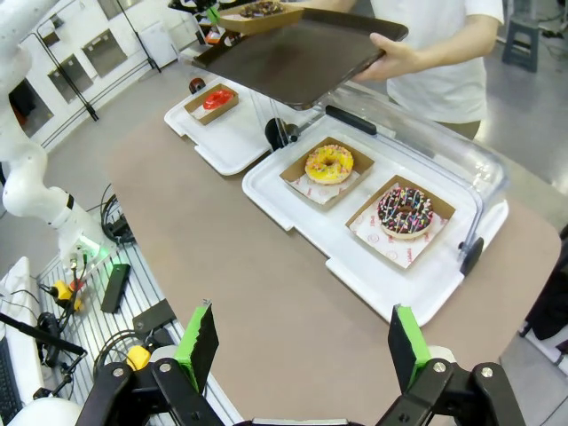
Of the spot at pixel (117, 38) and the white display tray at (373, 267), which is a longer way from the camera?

The spot at pixel (117, 38) sits farther back.

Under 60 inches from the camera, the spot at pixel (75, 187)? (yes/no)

no

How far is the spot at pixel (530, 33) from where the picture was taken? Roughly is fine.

The depth is 67 inches.

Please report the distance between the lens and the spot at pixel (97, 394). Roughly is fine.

3 inches, roughly.

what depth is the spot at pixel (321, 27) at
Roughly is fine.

I'd say 23 inches.

